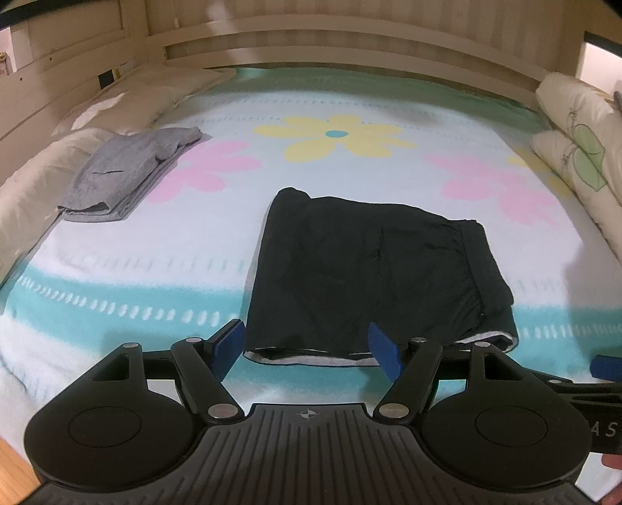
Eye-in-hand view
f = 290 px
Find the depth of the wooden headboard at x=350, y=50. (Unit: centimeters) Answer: ~82.0 cm
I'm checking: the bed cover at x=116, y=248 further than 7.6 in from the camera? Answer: Yes
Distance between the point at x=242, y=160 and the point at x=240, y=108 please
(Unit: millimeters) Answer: ~296 mm
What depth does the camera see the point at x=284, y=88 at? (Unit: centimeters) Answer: ~78.6 cm
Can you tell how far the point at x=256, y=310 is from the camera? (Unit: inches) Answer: ~10.3 in
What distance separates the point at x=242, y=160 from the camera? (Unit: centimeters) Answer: ~48.9 cm
